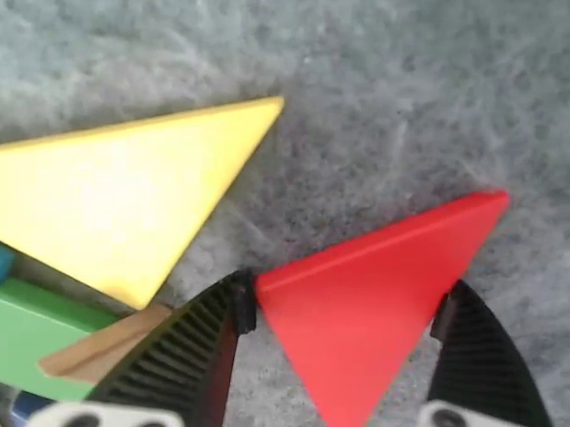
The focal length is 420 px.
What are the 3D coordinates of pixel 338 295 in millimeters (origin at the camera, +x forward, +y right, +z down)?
(114, 15, 22)

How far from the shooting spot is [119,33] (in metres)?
0.096

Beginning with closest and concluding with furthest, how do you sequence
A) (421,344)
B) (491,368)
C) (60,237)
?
(491,368), (60,237), (421,344)

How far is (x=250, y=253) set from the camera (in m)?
0.119

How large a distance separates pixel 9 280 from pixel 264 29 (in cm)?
9.7

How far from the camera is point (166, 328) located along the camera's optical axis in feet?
0.310

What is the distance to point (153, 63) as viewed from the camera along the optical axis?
0.322 feet

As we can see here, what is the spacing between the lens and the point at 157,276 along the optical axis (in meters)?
0.112

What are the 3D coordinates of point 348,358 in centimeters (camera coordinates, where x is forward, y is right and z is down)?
(12.6, 1.9, 4.3)

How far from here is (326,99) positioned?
101 millimetres

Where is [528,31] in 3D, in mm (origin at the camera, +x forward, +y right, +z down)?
(94, 55, -41)

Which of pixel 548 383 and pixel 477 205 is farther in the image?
pixel 548 383

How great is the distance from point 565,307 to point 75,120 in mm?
145

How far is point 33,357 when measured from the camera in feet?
0.395

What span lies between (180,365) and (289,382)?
0.063 metres

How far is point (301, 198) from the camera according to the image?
112mm

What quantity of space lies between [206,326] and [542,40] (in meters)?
0.101

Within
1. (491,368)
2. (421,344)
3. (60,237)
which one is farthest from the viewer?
(421,344)

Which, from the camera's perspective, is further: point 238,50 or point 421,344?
point 421,344

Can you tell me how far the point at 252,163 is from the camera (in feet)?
0.353

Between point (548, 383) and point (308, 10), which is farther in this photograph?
point (548, 383)

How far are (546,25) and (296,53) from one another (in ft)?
0.186

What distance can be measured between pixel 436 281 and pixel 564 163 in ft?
0.143
